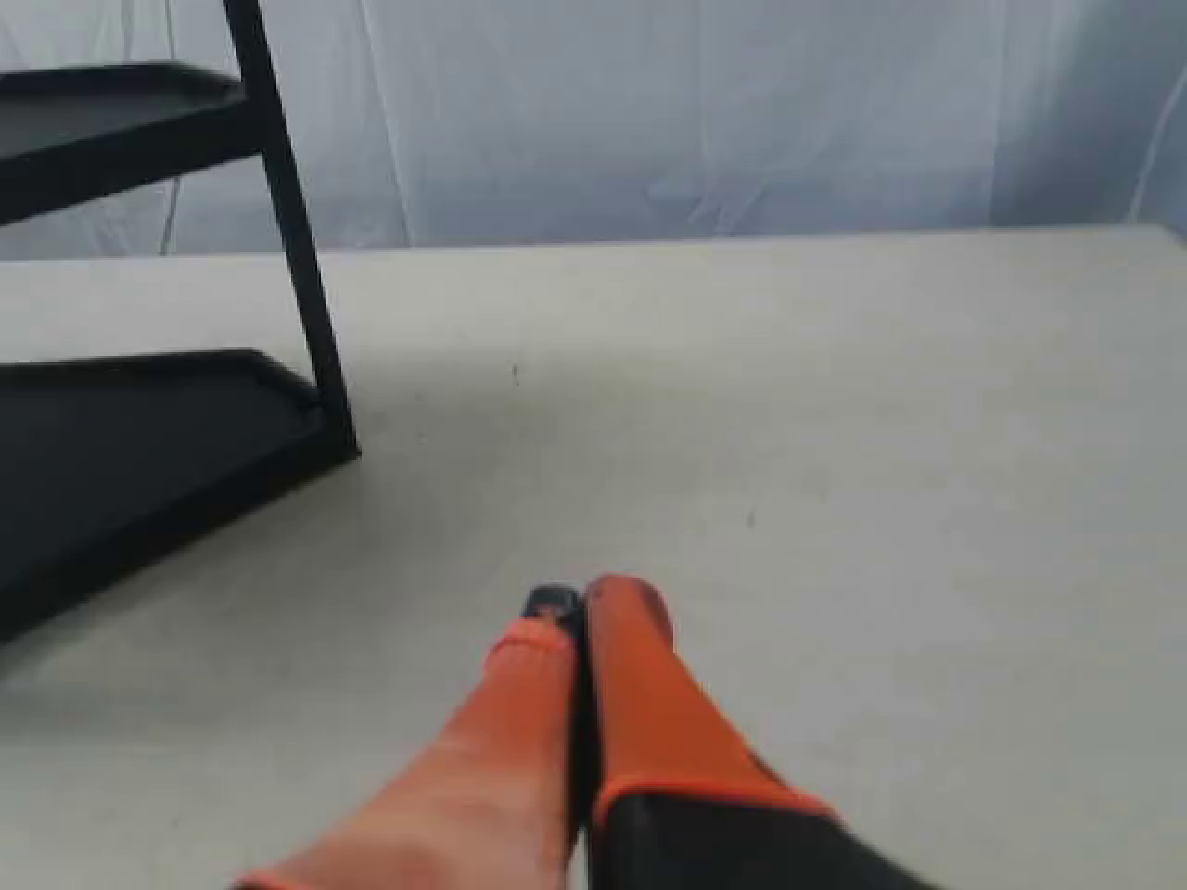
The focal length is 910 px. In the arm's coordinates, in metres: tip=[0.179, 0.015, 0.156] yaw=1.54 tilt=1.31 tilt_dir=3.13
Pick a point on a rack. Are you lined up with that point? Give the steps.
Rack: pixel (151, 427)
Going straight down, the gripper lands: below the picture
Offset right in the picture ≈ -0.229 m
Offset up in the picture ≈ 0.294 m
Picture right, in the arm's axes = (cos(yaw), sin(yaw)) = (cos(1.54), sin(1.54)) = (0.031, 1.000)
Picture up, in the arm's axes = (-sin(yaw), cos(yaw)) = (-1.000, 0.031)
Move = offset right × picture right + offset up × picture up = -0.229 × (0.031, 1.000) + 0.294 × (-1.000, 0.031) = (-0.301, -0.220) m
New position = tip + move = (0.179, 0.015) + (-0.301, -0.220) = (-0.122, -0.205) m
Distance to move = √((-0.301)² + (-0.220)²) = 0.373 m
Lined up (within 0.02 m)? 0.373 ≥ 0.02, so no
